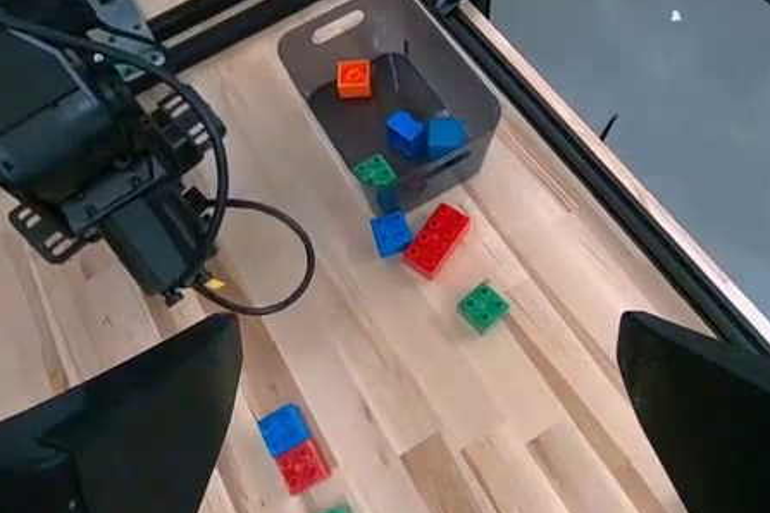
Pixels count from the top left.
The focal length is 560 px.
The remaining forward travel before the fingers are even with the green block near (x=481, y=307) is 326 mm.
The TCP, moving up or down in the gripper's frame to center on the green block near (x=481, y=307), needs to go 163 mm down.
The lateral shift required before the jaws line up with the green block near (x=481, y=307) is 71 mm right.
